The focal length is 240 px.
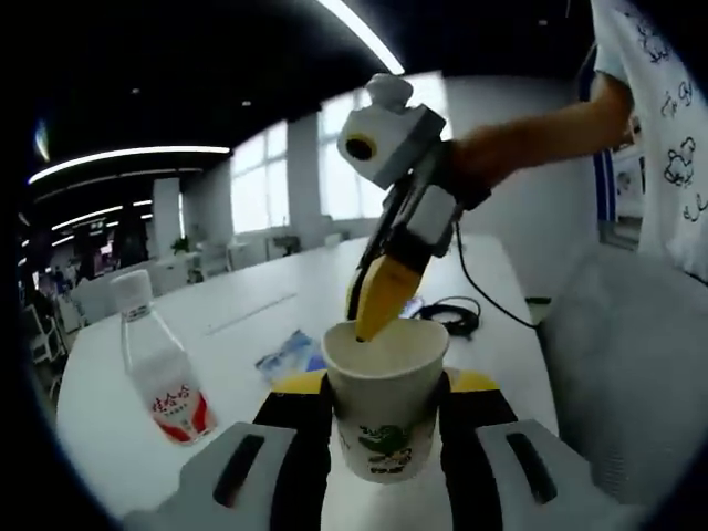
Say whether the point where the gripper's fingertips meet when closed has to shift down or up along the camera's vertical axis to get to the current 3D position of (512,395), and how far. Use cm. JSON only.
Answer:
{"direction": "down", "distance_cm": 8.1}

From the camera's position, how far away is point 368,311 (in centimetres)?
13.1

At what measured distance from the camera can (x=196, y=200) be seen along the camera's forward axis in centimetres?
415.6

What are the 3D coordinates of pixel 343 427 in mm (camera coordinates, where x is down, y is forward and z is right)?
(72, 92, -16)

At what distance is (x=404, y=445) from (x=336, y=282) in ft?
2.028

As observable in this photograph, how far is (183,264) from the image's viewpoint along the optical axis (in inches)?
89.22

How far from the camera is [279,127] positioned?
9.610ft

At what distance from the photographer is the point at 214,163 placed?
3641 mm

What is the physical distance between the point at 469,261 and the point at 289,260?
0.868m

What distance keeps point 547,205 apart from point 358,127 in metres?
2.491

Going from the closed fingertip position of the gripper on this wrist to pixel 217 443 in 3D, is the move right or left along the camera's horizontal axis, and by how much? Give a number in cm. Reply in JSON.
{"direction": "left", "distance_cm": 4.8}

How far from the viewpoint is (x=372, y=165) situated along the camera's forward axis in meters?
0.171

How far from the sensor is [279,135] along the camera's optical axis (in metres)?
2.962

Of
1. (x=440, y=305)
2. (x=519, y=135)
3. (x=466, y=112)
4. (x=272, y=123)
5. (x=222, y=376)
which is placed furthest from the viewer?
(x=272, y=123)

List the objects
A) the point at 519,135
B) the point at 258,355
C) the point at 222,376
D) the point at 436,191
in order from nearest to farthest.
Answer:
the point at 436,191
the point at 519,135
the point at 222,376
the point at 258,355

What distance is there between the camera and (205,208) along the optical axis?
3998 mm

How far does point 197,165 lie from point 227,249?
9.672 feet

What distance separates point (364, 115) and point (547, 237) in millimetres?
2502

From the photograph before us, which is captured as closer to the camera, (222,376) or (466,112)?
(222,376)

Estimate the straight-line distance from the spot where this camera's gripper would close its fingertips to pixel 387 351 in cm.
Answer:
1.2

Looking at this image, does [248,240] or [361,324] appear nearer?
[361,324]

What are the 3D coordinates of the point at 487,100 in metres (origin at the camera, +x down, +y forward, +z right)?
(-1.840, 1.795, 1.174)

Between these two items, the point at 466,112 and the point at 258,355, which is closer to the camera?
the point at 258,355

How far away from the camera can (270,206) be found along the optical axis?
328.9 cm

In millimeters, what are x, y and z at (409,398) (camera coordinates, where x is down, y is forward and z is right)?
(47, 78, 12)

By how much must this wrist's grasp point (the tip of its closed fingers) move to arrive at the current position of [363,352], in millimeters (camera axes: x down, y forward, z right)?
(-4, 6, -5)

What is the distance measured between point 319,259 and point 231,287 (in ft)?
1.563
